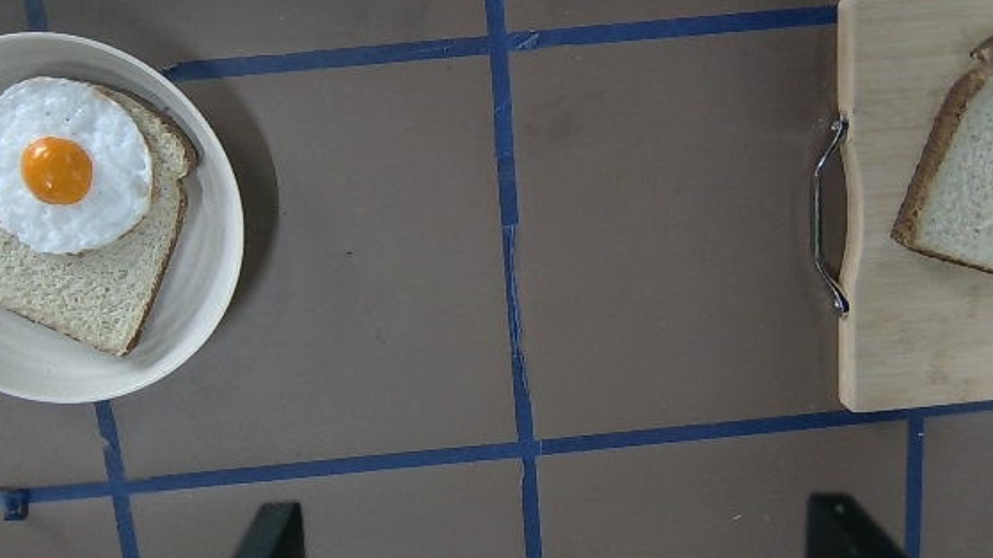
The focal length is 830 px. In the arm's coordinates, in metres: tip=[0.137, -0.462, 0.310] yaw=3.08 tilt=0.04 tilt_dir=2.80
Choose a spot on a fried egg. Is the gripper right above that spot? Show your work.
Fried egg: pixel (64, 169)
Going straight down, the gripper lands at: (491, 254)
Gap right in the picture ≈ -0.220 m
Gap up in the picture ≈ 0.056 m
Picture right, in the arm's axes = (cos(yaw), sin(yaw)) = (cos(3.08), sin(3.08)) = (-0.998, 0.062)
Picture up, in the arm's axes = (-sin(yaw), cos(yaw)) = (-0.062, -0.998)
Move = gap right · picture right + gap up · picture up = -0.220 · (-0.998, 0.062) + 0.056 · (-0.062, -0.998) = (0.216, -0.070) m
New position = tip + move = (0.137, -0.462) + (0.216, -0.070) = (0.353, -0.532) m
Distance to move = √(0.216² + (-0.070)²) = 0.227 m
Lined up (within 0.02 m)? 0.227 ≥ 0.02, so no
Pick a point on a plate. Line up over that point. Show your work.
Plate: pixel (0, 350)
Going straight down, the gripper lands at: (491, 254)
Gap right in the picture ≈ -0.274 m
Gap up in the picture ≈ -0.045 m
Picture right, in the arm's axes = (cos(yaw), sin(yaw)) = (cos(3.08), sin(3.08)) = (-0.998, 0.062)
Picture up, in the arm's axes = (-sin(yaw), cos(yaw)) = (-0.062, -0.998)
Move = gap right · picture right + gap up · picture up = -0.274 · (-0.998, 0.062) + (-0.045) · (-0.062, -0.998) = (0.276, 0.028) m
New position = tip + move = (0.137, -0.462) + (0.276, 0.028) = (0.413, -0.434) m
Distance to move = √(0.276² + 0.028²) = 0.277 m
Lined up to begin with (within 0.02 m)? 0.277 ≥ 0.02, so no
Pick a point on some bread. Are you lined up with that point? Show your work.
Bread: pixel (96, 294)
Going straight down, the gripper lands at: (491, 254)
Gap right in the picture ≈ -0.216 m
Gap up in the picture ≈ -0.013 m
Picture right, in the arm's axes = (cos(yaw), sin(yaw)) = (cos(3.08), sin(3.08)) = (-0.998, 0.062)
Picture up, in the arm's axes = (-sin(yaw), cos(yaw)) = (-0.062, -0.998)
Move = gap right · picture right + gap up · picture up = -0.216 · (-0.998, 0.062) + (-0.013) · (-0.062, -0.998) = (0.216, 0.000) m
New position = tip + move = (0.137, -0.462) + (0.216, 0.000) = (0.353, -0.462) m
Distance to move = √(0.216² + 0.000²) = 0.216 m
Lined up (within 0.02 m)? 0.216 ≥ 0.02, so no
